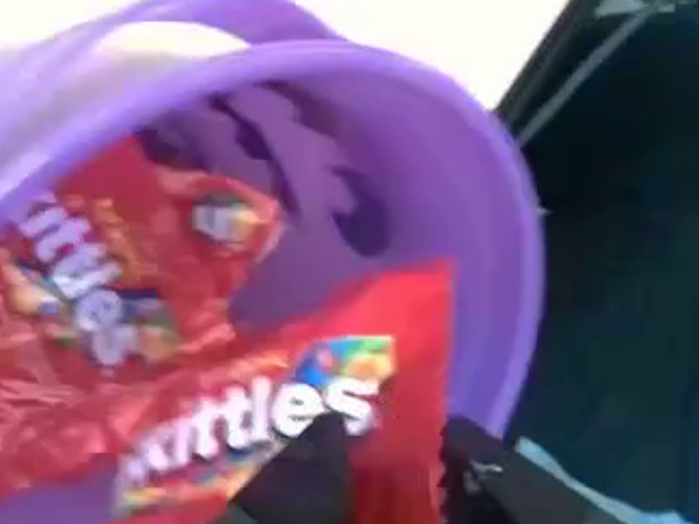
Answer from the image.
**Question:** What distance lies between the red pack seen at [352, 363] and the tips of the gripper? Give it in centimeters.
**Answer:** That's about 1.6 centimeters.

